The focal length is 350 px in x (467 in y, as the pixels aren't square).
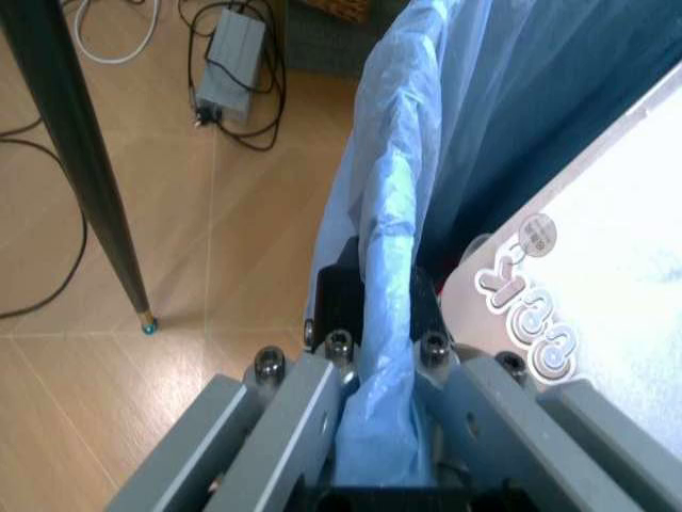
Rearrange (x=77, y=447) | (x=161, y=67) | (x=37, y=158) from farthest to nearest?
(x=161, y=67) → (x=37, y=158) → (x=77, y=447)

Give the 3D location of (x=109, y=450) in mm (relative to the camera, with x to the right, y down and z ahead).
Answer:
(-446, 275, 663)

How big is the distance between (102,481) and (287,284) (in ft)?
1.499

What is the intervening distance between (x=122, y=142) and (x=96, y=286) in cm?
27.1

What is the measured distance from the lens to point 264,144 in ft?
2.986

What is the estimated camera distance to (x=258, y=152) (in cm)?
90.0

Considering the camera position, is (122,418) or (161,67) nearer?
(122,418)

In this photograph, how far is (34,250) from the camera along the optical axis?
2.354ft

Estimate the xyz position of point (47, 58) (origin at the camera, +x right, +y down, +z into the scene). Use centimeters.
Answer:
(-23.1, -11.9, 27.0)

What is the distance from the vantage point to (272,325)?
0.798m

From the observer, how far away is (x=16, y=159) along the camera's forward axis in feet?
2.474

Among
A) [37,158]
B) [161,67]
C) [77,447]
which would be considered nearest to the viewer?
[77,447]

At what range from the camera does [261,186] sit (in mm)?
879

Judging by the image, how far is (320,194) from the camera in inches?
35.66

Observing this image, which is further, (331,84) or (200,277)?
(331,84)

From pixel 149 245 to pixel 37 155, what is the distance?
290 millimetres

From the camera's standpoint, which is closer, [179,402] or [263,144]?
[179,402]

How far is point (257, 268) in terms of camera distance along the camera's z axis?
82.3 centimetres

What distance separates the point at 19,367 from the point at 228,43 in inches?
27.95

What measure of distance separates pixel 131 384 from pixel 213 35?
2.200 ft

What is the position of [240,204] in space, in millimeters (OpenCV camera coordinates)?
(-246, -102, 854)

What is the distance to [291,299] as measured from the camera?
0.823 meters

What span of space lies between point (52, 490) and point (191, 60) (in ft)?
2.569
